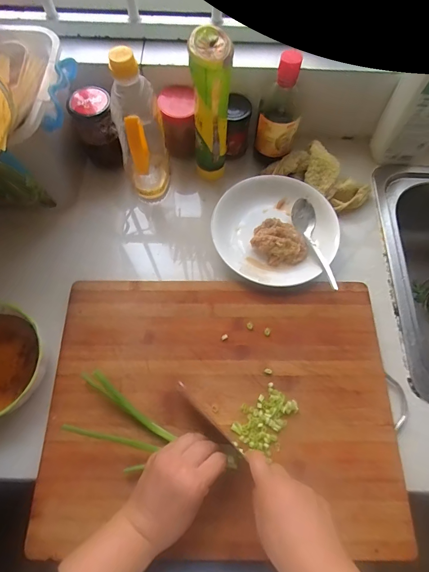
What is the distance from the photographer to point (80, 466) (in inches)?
15.71

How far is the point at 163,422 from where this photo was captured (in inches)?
16.34

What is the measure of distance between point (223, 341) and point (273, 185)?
0.28 metres

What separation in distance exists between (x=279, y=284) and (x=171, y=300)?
16.5cm

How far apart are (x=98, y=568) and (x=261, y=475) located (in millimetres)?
173

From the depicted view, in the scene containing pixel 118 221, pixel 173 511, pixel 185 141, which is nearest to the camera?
pixel 173 511

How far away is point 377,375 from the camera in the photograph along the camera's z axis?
1.434 ft

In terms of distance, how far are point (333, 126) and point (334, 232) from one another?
26.2 centimetres

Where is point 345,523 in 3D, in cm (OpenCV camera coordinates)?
(15.7, 28.5, 38.1)

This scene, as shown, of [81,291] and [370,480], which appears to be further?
[81,291]

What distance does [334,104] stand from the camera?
59.8cm

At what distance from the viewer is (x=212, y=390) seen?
0.43 m

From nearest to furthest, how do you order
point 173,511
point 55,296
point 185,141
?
point 173,511, point 185,141, point 55,296

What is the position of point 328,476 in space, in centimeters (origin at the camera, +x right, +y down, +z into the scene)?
(14.1, 23.7, 39.5)

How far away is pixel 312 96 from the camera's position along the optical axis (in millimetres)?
603

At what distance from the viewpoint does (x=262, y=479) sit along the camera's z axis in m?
0.34

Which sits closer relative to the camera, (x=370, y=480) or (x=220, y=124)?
(x=370, y=480)

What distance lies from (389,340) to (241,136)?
42.4 cm

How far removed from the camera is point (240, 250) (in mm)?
530

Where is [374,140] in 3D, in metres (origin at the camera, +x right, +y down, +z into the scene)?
(0.294, -0.268, 0.585)

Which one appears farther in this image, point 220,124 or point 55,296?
point 55,296

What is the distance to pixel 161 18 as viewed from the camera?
517mm

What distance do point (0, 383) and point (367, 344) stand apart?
1.673 feet
